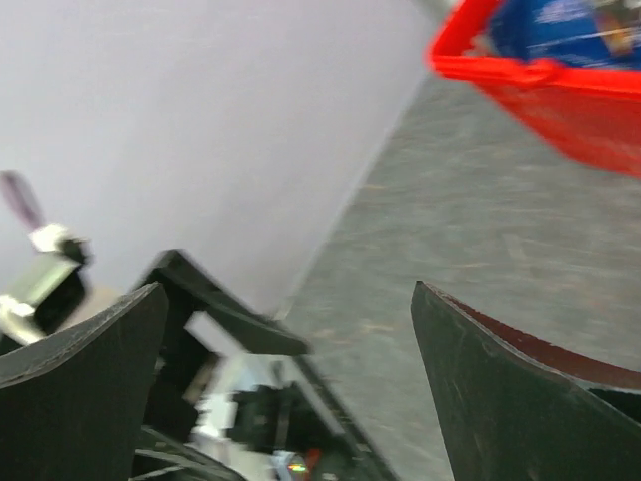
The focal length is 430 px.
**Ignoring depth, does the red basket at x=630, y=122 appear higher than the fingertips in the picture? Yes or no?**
yes

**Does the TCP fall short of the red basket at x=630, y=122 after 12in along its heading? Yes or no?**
no

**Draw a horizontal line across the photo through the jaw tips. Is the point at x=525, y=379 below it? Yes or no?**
yes

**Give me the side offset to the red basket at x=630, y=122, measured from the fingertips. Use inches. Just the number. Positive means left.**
-10.5

